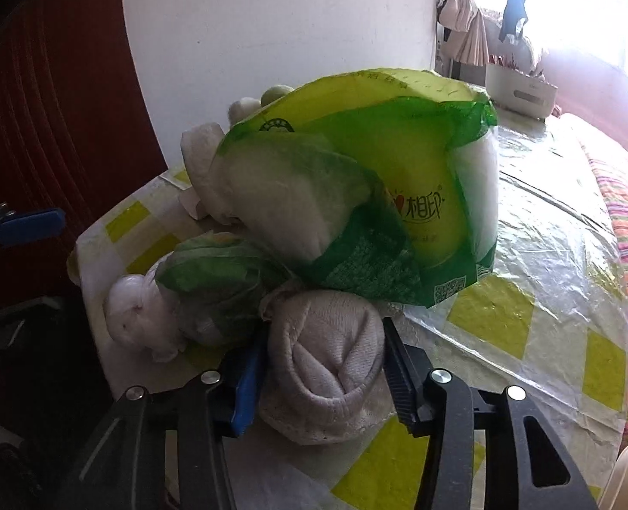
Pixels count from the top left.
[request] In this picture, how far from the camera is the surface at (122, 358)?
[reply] Around 13.2 cm.
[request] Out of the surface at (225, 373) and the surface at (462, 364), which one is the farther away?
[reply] The surface at (462, 364).
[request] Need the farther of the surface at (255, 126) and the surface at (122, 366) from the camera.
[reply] The surface at (122, 366).
